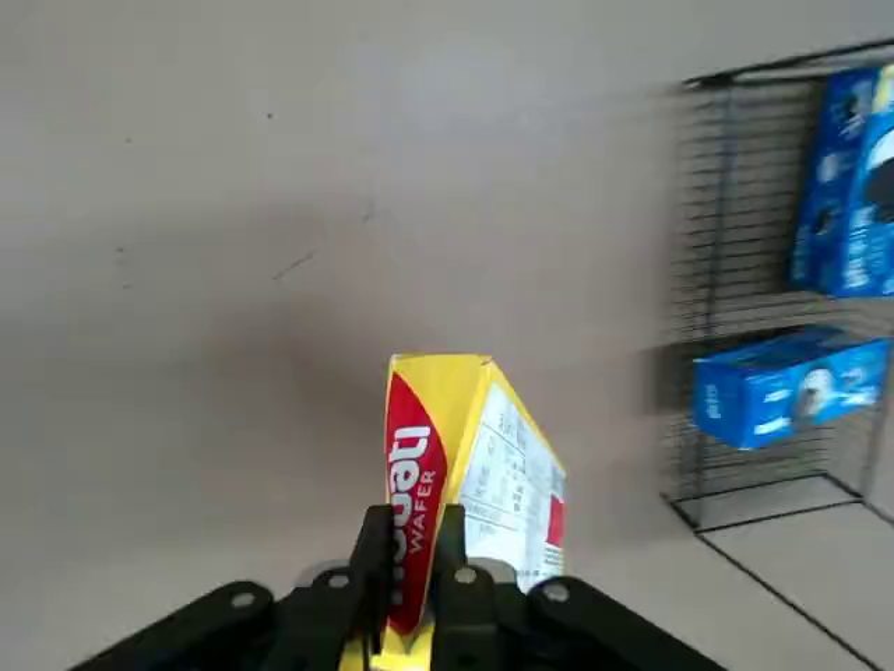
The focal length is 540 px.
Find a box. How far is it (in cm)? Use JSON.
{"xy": [768, 390], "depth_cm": 41.1}
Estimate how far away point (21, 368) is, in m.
0.430
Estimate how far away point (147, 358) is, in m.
0.441
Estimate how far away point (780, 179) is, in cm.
46.1
